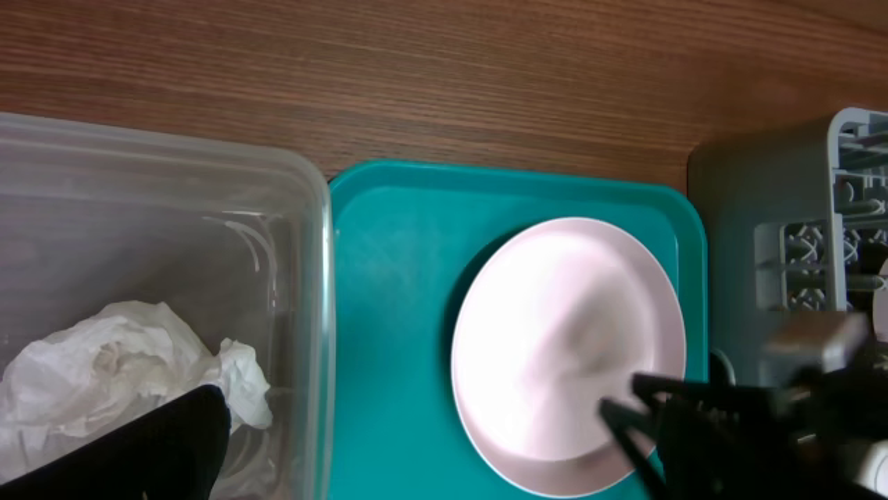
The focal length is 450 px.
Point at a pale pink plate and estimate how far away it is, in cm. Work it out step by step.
Position in the image: (569, 324)
Edges: (498, 473), (629, 235)
Size in the image = sqrt((629 - 498)^2 + (473 - 235)^2) = 272 px
Actual size: about 18.5 cm
Distance = focal length * actual size / size in the image = 450 * 18.5 / 272 = 30.6 cm
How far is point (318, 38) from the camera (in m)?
0.28
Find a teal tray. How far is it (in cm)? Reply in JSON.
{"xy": [426, 215], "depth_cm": 29.7}
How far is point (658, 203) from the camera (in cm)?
35.1
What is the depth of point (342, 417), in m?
0.27
